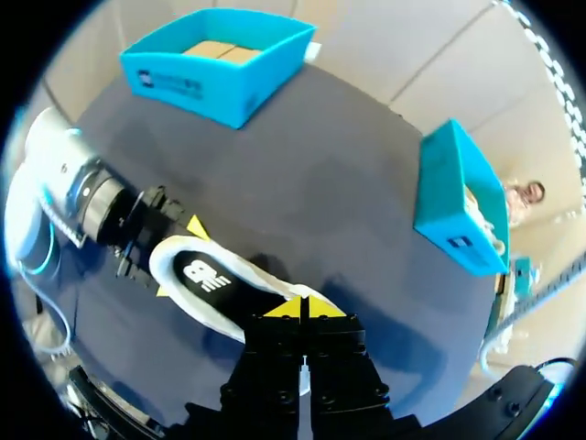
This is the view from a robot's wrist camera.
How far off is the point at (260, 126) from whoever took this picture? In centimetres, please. 32.4
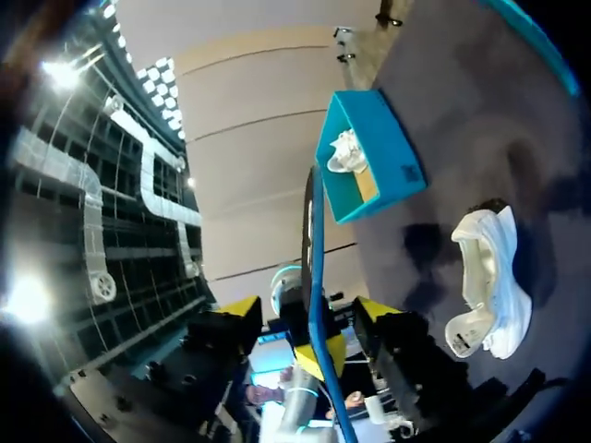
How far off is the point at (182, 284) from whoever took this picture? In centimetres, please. 547.9
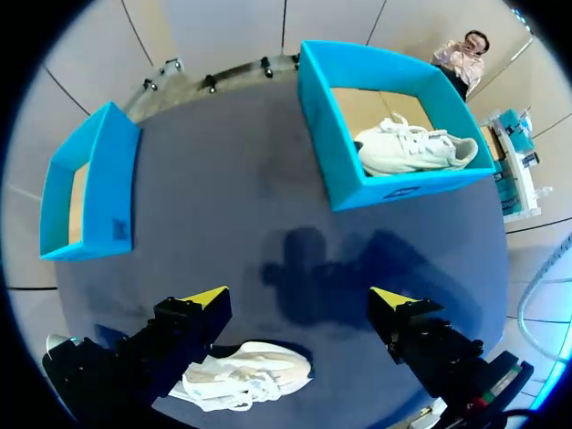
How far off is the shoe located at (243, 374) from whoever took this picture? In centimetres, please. 19.8
